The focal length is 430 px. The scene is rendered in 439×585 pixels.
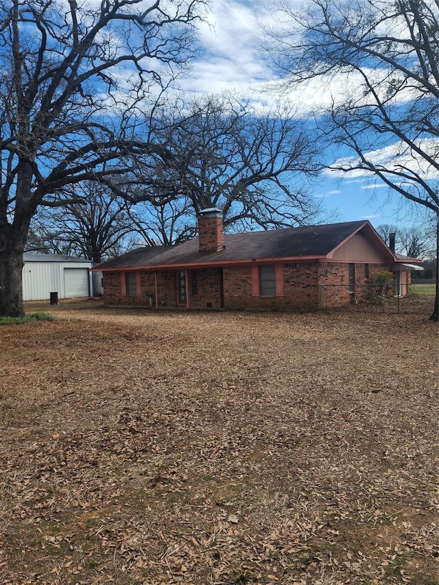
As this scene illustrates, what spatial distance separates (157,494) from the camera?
3324mm

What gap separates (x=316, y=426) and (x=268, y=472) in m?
1.15

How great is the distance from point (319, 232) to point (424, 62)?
7521mm

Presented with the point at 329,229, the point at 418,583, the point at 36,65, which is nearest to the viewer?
the point at 418,583

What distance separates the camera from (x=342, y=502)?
10.3ft

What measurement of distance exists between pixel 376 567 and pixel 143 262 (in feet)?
69.0

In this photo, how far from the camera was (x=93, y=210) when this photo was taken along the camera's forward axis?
22.6m

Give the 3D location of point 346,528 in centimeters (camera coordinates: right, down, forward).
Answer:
(83, 154, 282)

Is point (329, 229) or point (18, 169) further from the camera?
point (329, 229)

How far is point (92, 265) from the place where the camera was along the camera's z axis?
34.2m

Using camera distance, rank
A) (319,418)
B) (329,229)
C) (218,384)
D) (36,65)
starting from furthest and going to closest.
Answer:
(329,229)
(36,65)
(218,384)
(319,418)

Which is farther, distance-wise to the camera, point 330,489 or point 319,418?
point 319,418

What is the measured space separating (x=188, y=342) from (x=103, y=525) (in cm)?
714

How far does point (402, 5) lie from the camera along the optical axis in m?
12.7

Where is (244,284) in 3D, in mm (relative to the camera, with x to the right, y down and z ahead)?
(1074, -324, 18562)

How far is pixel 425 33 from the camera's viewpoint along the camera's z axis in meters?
13.1

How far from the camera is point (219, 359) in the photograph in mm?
8070

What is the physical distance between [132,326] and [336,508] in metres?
10.2

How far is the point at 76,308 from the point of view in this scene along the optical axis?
2222cm

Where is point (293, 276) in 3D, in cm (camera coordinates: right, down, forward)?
(298, -63, 1730)

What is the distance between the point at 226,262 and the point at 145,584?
642 inches

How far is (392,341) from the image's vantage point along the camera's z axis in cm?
977

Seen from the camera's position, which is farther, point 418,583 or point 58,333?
point 58,333
